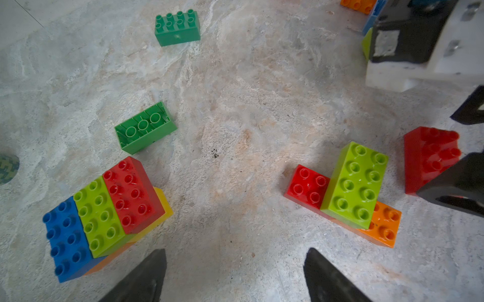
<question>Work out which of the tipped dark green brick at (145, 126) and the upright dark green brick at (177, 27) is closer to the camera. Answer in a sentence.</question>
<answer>The nearer one is the tipped dark green brick.</answer>
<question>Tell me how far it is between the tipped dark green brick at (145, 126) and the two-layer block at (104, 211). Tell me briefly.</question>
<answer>Close to 97 mm.</answer>
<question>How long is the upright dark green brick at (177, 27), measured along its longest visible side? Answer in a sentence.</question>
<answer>That's around 64 mm.</answer>
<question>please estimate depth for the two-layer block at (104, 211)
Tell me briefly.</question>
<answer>Depth: 151 mm.</answer>
